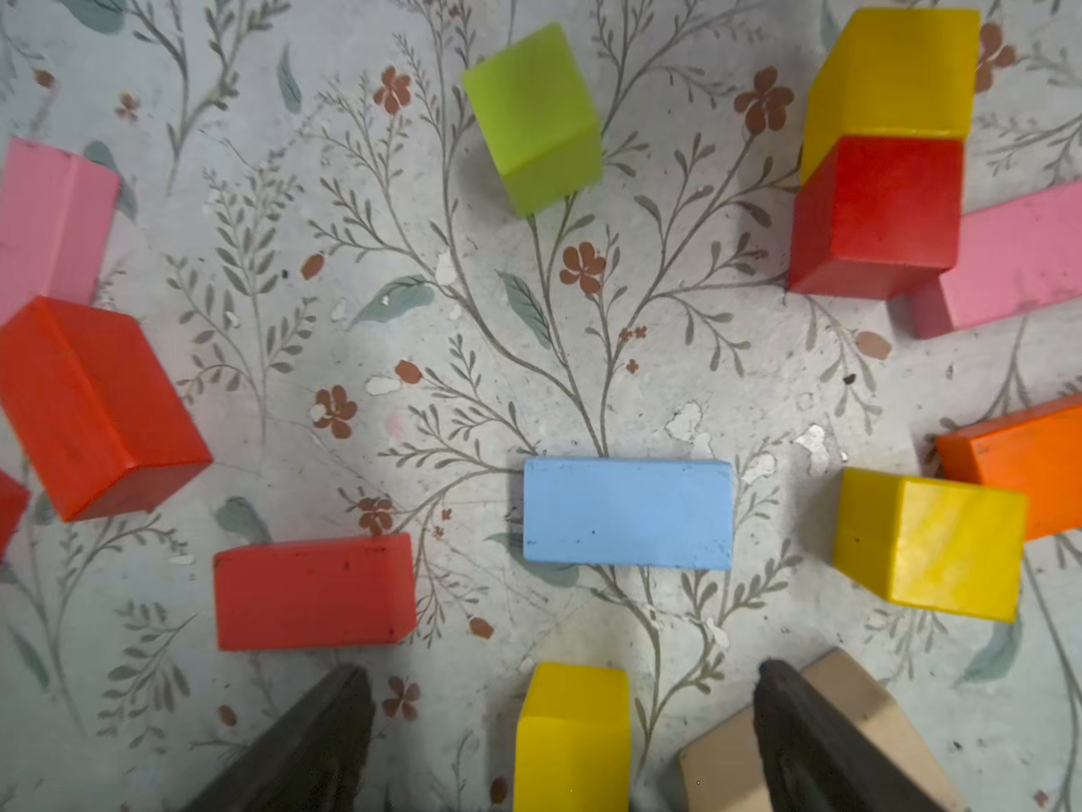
Compute the real length of the blue block at pixel (607, 511). Answer in mm. -> 59 mm.
What's the z-distance of the tan cube at pixel (719, 761) from the camera? Answer in mm. -> 132 mm.
Any idea how far the blue block at pixel (607, 511) is from the green block at pixel (528, 91)? Answer in mm. -> 110 mm.
